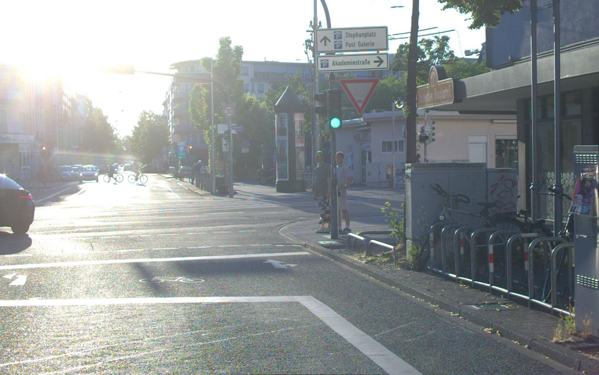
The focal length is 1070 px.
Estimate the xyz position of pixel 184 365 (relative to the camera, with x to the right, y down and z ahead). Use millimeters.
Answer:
(-878, 1400, 8297)

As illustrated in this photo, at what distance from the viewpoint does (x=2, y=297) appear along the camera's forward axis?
1273cm

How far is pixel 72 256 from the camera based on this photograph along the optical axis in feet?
61.0

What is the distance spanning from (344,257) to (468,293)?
221 inches

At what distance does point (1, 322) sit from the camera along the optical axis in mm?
10625

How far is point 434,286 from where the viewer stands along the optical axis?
13.3 meters

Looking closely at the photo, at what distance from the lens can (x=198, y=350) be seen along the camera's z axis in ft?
30.1

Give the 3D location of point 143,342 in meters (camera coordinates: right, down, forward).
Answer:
(-1.36, 1.40, 9.44)

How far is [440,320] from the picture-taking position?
1093 centimetres

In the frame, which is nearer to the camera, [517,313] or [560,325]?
[560,325]

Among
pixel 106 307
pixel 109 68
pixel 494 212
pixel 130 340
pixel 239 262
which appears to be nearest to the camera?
pixel 130 340

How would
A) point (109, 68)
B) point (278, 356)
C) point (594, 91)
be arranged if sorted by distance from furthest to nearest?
point (109, 68)
point (594, 91)
point (278, 356)

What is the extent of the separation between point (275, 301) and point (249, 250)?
757 cm

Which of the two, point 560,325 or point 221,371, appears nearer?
point 221,371

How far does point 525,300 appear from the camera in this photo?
11.4 meters

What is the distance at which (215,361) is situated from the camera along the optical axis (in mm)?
8533

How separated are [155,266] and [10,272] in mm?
2189

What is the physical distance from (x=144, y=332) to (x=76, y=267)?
6.74 m

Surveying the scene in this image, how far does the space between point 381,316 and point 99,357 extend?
3.61 meters

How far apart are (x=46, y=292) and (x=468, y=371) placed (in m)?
6.71

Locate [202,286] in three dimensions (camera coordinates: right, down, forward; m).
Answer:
(-1.24, 1.33, 13.88)

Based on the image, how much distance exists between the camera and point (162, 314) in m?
11.2

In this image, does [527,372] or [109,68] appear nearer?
[527,372]
